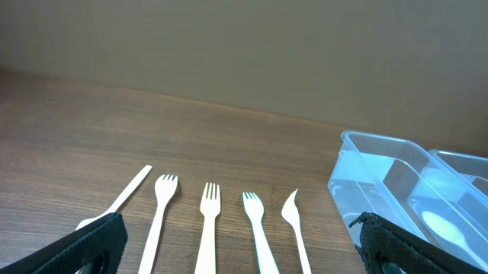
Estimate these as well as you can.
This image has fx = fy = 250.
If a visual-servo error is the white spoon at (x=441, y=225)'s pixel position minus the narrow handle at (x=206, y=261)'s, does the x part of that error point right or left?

Right

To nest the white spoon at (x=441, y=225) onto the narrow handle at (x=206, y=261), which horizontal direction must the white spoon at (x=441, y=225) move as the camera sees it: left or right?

Left

